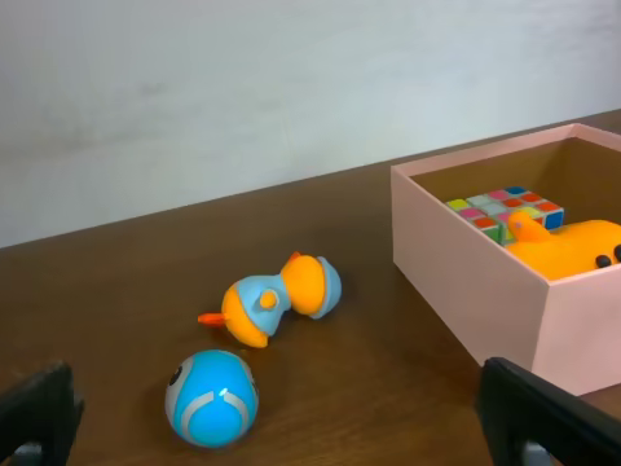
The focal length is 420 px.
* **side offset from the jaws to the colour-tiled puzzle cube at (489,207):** 18.4 centimetres right
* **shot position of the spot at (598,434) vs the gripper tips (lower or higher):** lower
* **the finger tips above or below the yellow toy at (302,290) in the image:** below
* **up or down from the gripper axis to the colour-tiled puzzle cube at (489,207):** down
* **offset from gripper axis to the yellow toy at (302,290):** 1.7 centimetres right and 12.2 centimetres down
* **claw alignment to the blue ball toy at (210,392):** 4.2 centimetres left and 12.2 centimetres down
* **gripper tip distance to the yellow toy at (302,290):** 25.2 centimetres
